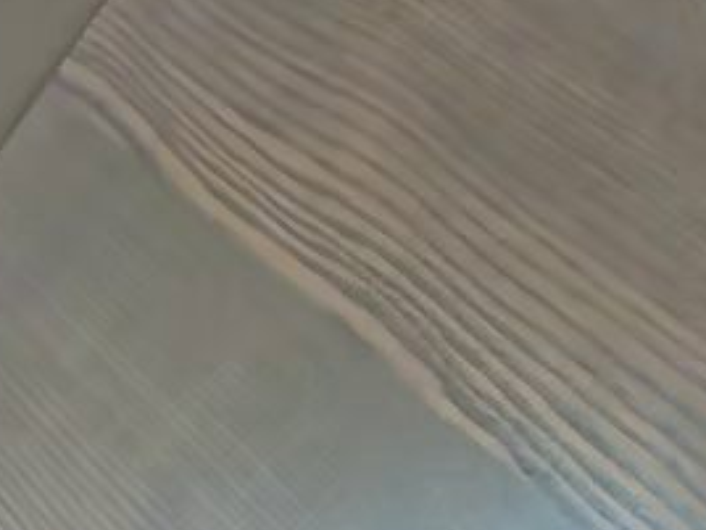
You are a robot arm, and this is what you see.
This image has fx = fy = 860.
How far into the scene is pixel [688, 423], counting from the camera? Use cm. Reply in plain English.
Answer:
In this image, the depth of pixel [688, 423] is roughly 28.8 centimetres.
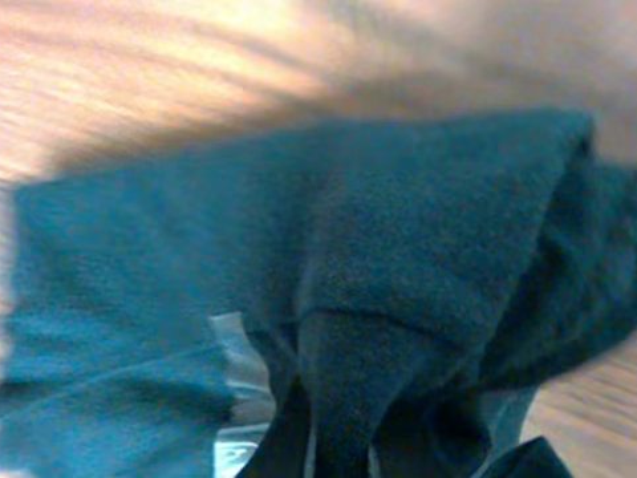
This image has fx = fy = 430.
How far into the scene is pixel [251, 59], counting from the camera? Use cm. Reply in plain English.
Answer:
In this image, the depth of pixel [251, 59] is roughly 16.6 centimetres.
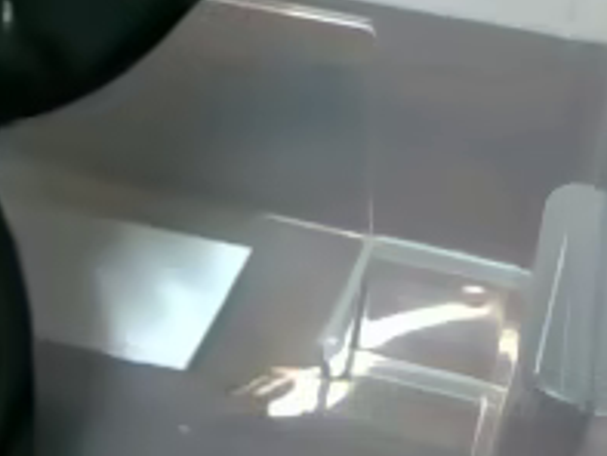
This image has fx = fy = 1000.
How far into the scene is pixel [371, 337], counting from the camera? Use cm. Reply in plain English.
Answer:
In this image, the depth of pixel [371, 337] is roughly 35.4 centimetres.
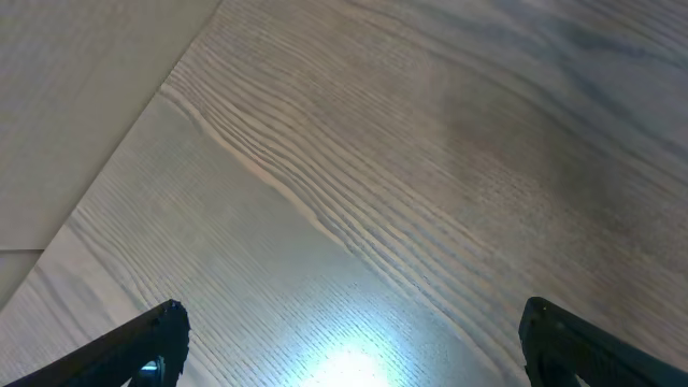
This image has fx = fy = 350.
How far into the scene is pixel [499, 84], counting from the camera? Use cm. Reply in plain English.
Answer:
In this image, the depth of pixel [499, 84] is roughly 31.0 centimetres.
